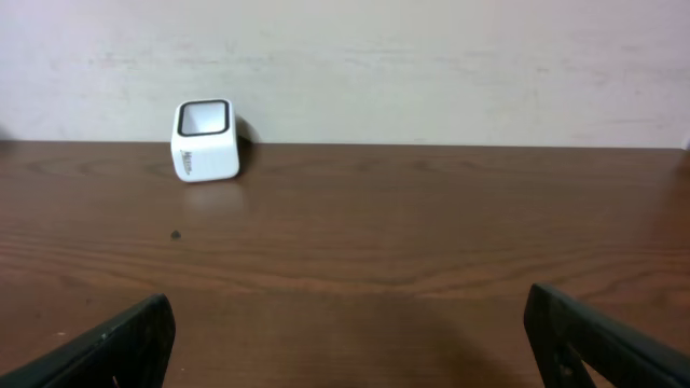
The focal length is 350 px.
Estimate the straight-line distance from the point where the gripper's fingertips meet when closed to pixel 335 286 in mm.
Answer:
237

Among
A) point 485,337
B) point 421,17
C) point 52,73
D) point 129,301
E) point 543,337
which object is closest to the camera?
point 543,337

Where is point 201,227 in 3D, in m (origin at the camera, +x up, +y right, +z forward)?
(-0.041, -0.163, 0.404)

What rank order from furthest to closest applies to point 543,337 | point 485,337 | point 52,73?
point 52,73 > point 485,337 > point 543,337

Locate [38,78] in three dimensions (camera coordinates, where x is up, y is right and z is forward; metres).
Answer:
(0.192, -0.508, 0.580)

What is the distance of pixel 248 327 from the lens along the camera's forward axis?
11.36 inches

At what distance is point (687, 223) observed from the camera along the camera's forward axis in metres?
0.40

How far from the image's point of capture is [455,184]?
48.3cm

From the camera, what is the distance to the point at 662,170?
50.9 cm

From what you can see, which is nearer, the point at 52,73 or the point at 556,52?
the point at 556,52

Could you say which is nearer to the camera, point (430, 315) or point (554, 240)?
point (430, 315)

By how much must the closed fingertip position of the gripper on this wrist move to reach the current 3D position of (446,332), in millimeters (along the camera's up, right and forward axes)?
(-78, 85, 186)

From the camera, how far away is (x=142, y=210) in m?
0.44

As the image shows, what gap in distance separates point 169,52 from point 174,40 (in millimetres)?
20

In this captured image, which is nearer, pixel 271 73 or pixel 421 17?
pixel 421 17

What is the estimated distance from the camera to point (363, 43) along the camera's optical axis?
1.686ft

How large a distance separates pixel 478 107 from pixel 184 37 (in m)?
0.47

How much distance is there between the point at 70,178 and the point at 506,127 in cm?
67.3

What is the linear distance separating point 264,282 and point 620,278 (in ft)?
1.11

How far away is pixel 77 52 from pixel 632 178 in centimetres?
86.3

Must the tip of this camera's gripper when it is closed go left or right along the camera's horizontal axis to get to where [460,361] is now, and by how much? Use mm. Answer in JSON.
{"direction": "right", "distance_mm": 89}

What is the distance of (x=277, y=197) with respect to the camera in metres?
0.46

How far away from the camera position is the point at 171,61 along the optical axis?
0.55m

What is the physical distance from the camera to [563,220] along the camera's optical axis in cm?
40.9

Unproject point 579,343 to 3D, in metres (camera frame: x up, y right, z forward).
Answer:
(-0.032, 0.051, 0.074)

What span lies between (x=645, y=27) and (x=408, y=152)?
0.36m

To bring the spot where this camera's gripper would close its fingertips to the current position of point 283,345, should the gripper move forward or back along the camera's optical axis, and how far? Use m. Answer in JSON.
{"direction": "forward", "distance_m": 0.179}
